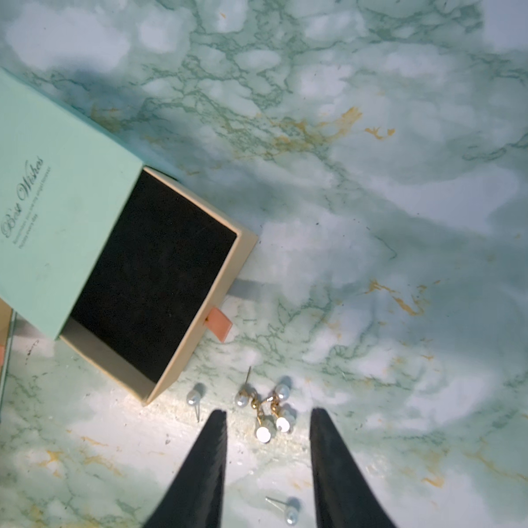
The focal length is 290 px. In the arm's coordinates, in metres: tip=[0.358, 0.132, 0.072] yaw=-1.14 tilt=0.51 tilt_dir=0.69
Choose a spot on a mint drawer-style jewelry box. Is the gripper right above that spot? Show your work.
Mint drawer-style jewelry box: at (92, 243)
Spot straight below the gripper: (278, 365)
Error right in the image ≈ -0.083 m
Error up in the image ≈ 0.058 m
Image right, in the arm's axes = (cos(yaw), sin(yaw)) = (cos(-1.14), sin(-1.14)) = (0.418, -0.909)
Image up, in the arm's axes = (-sin(yaw), cos(yaw)) = (0.909, 0.418)
Move = error right * image right + error up * image up = -0.083 * (0.418, -0.909) + 0.058 * (0.909, 0.418) = (0.018, 0.100) m
Goal = tip + move = (0.358, 0.132) + (0.018, 0.100) = (0.376, 0.232) m
Distance to move = sqrt(0.018^2 + 0.100^2) = 0.102 m
Lined up (within 0.02 m)? 0.102 >= 0.02, so no
